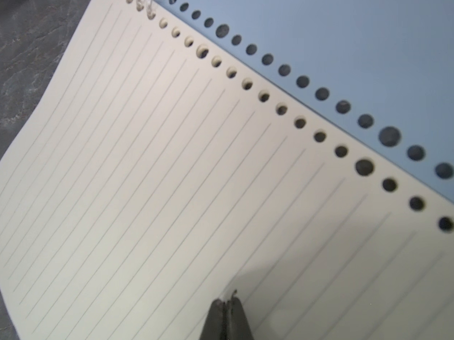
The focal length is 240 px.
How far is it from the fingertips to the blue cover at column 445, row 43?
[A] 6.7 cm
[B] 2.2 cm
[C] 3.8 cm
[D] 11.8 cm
[D] 11.8 cm
